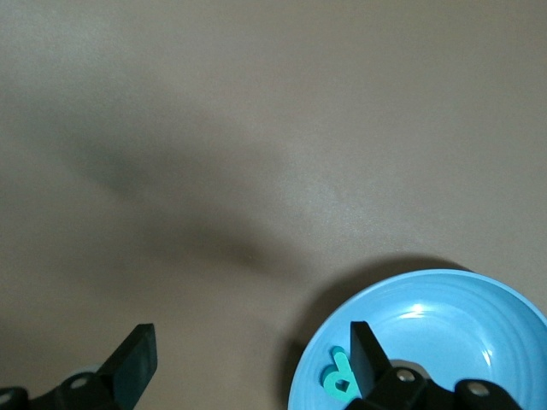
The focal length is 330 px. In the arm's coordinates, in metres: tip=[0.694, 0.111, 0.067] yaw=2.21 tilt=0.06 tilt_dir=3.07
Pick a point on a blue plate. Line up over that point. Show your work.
Blue plate: at (458, 324)
Going straight down, the gripper lands at: (255, 284)
Gap right in the picture ≈ 0.147 m
Gap up in the picture ≈ -0.034 m
Picture right, in the arm's axes = (cos(yaw), sin(yaw)) = (cos(2.21), sin(2.21)) = (-0.597, 0.803)
Picture up, in the arm's axes = (-sin(yaw), cos(yaw)) = (-0.803, -0.597)
Move = gap right × picture right + gap up × picture up = 0.147 × (-0.597, 0.803) + (-0.034) × (-0.803, -0.597) = (-0.060, 0.138) m
Goal = tip + move = (0.694, 0.111) + (-0.060, 0.138) = (0.634, 0.249) m
Length of the move = √((-0.060)² + 0.138²) = 0.150 m
Lined up already (within 0.02 m)? 0.150 ≥ 0.02, so no
